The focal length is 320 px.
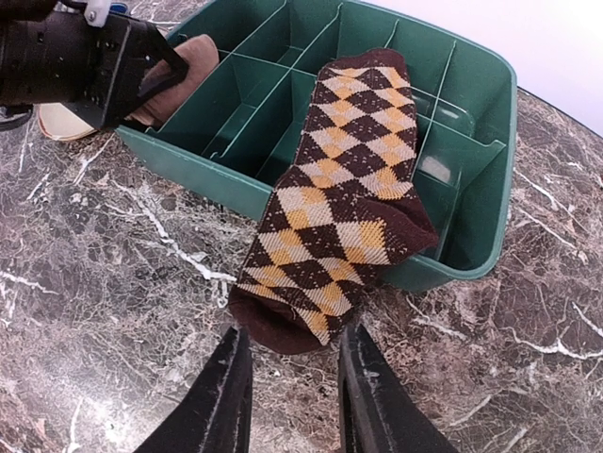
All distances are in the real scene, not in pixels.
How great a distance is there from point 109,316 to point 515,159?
0.49m

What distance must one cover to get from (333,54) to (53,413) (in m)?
0.46

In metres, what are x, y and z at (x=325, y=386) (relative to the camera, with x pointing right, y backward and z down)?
(0.024, -0.222, 0.121)

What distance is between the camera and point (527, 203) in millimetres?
311

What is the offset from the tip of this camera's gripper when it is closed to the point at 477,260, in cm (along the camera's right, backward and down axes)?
(11.5, -8.7, -3.0)

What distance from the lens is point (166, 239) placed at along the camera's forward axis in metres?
0.29

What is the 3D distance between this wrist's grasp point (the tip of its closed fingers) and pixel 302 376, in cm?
14.7

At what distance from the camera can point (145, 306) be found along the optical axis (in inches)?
10.09

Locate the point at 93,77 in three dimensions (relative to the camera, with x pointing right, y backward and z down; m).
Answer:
(-0.120, -0.155, -0.089)

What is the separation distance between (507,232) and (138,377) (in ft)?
1.24

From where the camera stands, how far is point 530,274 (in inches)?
10.41

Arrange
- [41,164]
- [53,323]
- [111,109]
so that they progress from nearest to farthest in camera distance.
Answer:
[111,109] < [53,323] < [41,164]

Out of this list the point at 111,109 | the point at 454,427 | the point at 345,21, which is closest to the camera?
the point at 111,109

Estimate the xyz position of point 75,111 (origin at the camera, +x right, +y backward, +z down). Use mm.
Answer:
(-139, -166, -72)

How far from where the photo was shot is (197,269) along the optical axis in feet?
0.91

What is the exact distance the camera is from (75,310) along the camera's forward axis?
0.824ft

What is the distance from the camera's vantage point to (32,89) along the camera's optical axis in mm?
119

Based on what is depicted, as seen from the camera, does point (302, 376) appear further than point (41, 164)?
No

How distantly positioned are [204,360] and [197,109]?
214mm

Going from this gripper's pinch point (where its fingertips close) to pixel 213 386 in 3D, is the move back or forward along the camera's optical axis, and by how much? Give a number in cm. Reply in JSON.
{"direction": "back", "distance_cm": 3.0}

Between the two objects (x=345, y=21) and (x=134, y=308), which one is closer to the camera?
(x=134, y=308)

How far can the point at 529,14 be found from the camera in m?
0.27

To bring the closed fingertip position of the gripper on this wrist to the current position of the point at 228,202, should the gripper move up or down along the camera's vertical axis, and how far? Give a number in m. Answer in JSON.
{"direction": "up", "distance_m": 0.071}

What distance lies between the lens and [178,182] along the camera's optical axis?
0.965ft

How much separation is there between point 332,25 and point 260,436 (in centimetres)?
37.8

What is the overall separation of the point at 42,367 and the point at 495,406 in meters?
0.40

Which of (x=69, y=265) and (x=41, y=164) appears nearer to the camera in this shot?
(x=69, y=265)
